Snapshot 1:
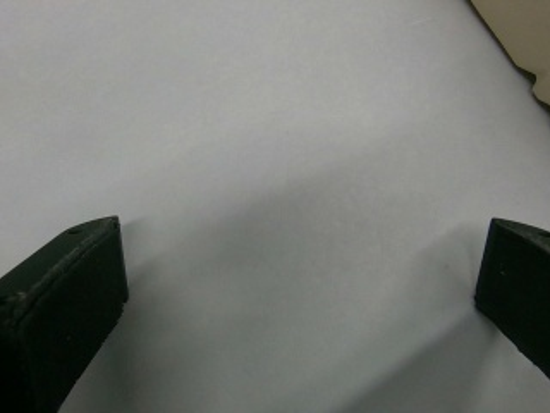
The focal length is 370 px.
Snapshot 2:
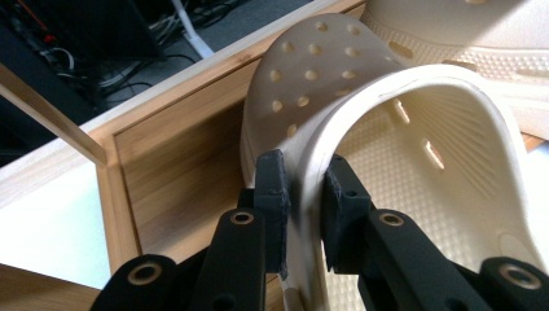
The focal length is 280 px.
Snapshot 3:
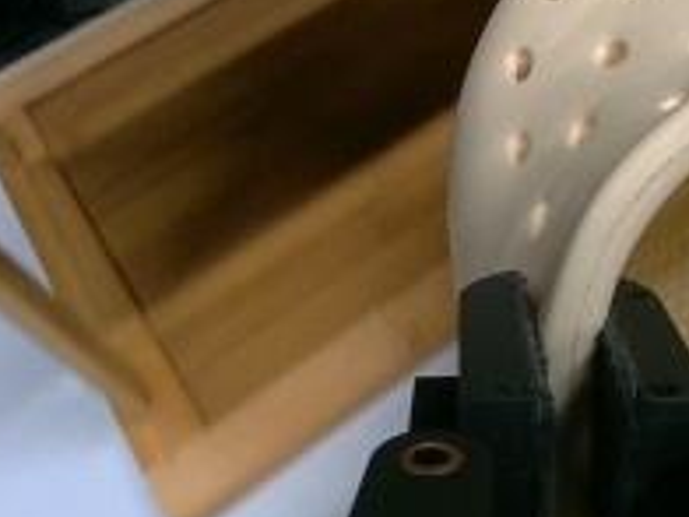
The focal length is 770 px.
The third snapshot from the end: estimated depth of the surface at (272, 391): 11.0 cm
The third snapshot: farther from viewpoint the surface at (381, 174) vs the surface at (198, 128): the surface at (198, 128)
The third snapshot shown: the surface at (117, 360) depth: 22.1 cm
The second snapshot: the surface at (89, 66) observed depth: 159.3 cm
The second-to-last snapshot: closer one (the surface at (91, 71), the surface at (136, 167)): the surface at (136, 167)
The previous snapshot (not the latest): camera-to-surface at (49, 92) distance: 127.0 cm
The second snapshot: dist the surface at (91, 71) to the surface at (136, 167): 173.7 cm
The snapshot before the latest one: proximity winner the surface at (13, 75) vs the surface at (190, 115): the surface at (13, 75)
